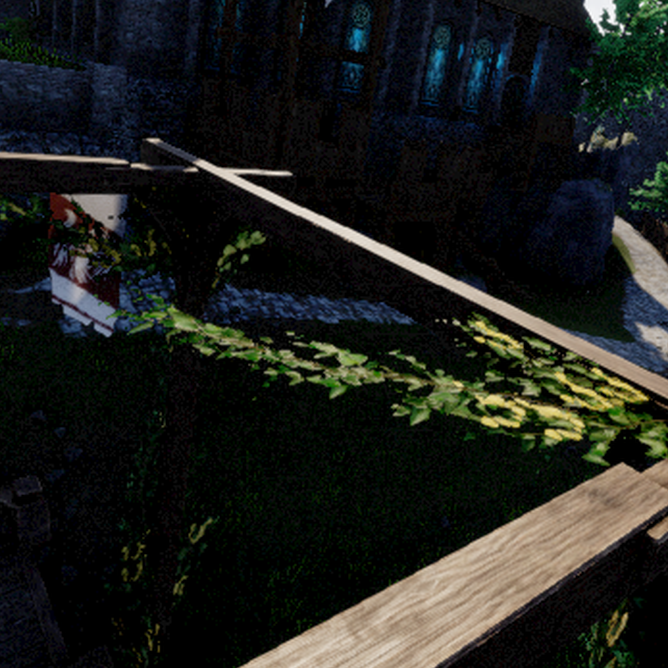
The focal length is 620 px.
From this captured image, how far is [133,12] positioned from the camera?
19.7 metres

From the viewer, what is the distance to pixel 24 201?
1881 centimetres

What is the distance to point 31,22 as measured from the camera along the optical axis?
30123 millimetres

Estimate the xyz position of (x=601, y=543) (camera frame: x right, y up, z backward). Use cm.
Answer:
(87, -66, -205)

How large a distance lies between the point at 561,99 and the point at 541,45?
14.0 ft

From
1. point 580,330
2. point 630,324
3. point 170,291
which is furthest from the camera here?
point 630,324

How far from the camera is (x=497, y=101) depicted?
100.0 feet

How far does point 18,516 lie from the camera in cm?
897

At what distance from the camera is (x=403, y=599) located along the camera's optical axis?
175 cm

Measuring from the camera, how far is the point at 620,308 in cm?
3155

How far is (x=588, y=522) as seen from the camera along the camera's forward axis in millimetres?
2133

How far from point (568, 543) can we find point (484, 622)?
48 centimetres

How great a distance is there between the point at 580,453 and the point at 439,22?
2016cm

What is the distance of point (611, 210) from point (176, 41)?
24.1m

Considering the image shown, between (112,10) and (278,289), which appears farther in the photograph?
(112,10)

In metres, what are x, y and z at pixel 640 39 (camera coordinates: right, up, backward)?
(16.07, 15.38, -29.04)

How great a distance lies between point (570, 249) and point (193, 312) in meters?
29.2

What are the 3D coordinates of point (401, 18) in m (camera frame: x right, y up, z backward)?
(3.00, 14.10, -25.50)

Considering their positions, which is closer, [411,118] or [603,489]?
[603,489]

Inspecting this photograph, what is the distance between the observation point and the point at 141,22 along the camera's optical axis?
19.9 meters

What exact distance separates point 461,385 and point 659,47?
133ft

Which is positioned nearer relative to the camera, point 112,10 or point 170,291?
point 170,291

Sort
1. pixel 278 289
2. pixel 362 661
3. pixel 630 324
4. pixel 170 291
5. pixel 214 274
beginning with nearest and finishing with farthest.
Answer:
pixel 362 661
pixel 214 274
pixel 170 291
pixel 278 289
pixel 630 324
